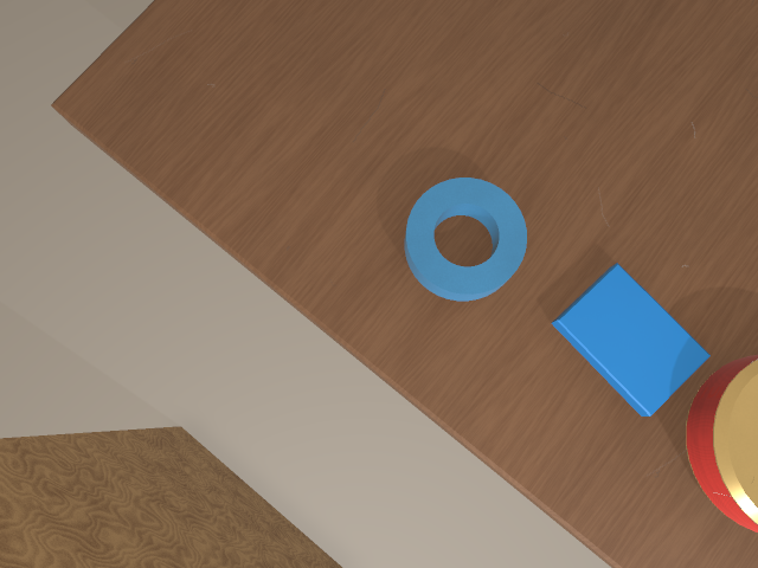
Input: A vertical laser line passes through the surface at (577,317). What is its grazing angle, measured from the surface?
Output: 90 deg
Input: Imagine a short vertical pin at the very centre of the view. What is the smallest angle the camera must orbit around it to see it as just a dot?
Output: 11 deg
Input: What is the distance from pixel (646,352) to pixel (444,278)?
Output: 10.3 cm
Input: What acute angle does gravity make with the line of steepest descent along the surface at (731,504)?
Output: 1 deg
